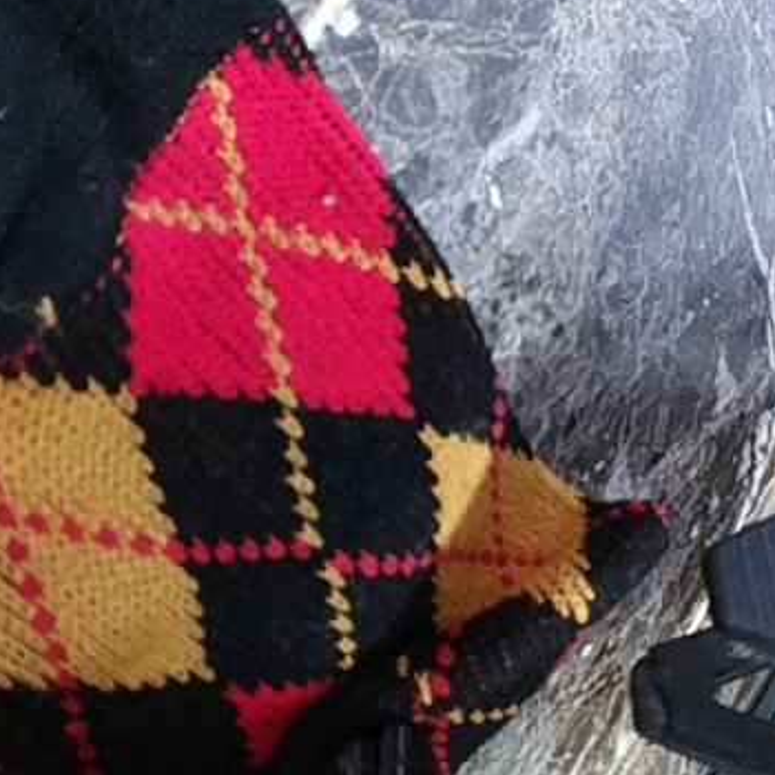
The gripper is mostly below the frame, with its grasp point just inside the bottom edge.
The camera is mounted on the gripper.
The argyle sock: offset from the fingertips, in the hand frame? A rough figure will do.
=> left: 2 cm, up: 5 cm, back: 1 cm
